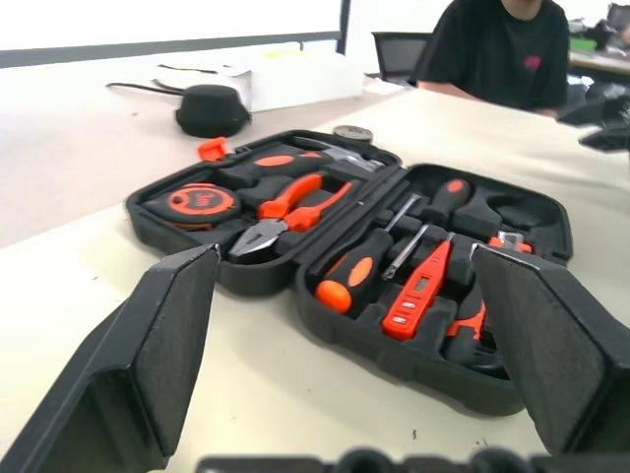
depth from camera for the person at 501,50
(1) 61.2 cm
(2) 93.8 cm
(2)

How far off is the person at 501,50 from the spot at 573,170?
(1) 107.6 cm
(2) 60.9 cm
(2)

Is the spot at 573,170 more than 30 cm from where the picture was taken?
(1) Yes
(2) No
(1)

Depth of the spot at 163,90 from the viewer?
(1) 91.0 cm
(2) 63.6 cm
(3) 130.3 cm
(2)

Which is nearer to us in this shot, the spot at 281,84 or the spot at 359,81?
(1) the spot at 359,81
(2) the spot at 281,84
(2)

